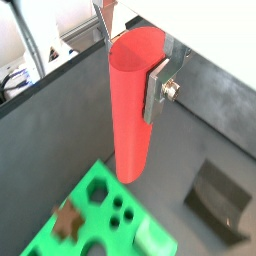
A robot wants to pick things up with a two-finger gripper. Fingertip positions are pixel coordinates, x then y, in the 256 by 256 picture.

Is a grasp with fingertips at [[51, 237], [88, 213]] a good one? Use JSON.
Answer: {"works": true}

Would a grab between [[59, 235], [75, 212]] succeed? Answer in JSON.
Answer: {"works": false, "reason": "too_narrow"}

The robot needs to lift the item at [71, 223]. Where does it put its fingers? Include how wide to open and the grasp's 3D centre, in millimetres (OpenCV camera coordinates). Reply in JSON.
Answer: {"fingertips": [[52, 245], [81, 204]], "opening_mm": 74, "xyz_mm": [-113, 141, 308]}

